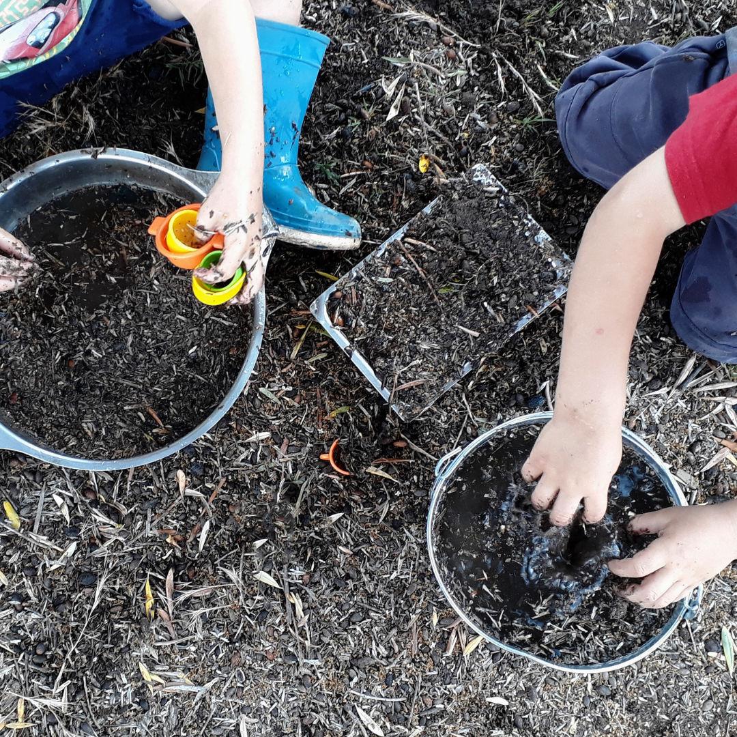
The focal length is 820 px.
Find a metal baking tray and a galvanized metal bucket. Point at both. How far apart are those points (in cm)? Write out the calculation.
Metal baking tray: at (467, 367), depth ≈ 86.4 cm
Galvanized metal bucket: at (460, 607), depth ≈ 79.2 cm
Difference in the image plane ≈ 23.1 cm
Depth difference = 86.4 - 79.2 = 7.2 cm
Total distance = √(difference in the image plane² + depth difference²) = √(23.1² + 7.2²) = 24.2 cm
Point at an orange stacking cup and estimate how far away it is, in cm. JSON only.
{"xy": [183, 238], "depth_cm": 70.8}
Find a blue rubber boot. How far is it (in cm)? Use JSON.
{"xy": [284, 139], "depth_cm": 84.4}
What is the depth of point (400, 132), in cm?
90.5
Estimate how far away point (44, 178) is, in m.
0.803
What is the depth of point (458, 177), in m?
0.901
